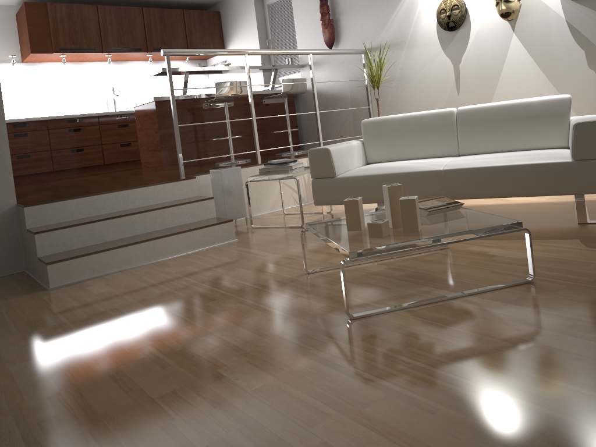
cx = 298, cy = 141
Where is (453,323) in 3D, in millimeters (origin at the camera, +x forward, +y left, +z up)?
(1733, -528, -617)

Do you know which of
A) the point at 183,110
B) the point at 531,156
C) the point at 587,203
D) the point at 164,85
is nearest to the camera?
the point at 531,156

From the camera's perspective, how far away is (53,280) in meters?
2.85

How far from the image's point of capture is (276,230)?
3.77m

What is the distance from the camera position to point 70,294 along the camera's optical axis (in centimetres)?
269

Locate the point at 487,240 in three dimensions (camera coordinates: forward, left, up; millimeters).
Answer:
(2760, -1026, -531)

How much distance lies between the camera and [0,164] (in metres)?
3.38

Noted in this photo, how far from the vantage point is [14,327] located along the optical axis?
2.26 meters

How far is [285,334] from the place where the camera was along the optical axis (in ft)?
5.95

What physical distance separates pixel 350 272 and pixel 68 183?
155 inches

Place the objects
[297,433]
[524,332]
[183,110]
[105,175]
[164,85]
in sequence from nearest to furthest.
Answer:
[297,433] < [524,332] < [183,110] < [105,175] < [164,85]

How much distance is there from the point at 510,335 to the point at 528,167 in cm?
147

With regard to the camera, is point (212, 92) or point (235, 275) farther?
point (212, 92)

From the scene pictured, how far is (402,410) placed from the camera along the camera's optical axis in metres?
1.26

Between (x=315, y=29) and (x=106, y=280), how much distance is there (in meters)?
4.12

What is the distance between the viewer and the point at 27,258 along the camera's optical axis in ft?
11.0

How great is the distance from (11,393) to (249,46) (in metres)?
6.10

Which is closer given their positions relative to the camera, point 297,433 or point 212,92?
point 297,433

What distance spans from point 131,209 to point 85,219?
32cm

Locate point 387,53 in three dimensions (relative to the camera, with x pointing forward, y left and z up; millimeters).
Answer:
(5290, -933, 915)

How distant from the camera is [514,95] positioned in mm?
4254

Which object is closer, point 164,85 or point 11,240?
point 11,240

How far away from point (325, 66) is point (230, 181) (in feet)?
8.25
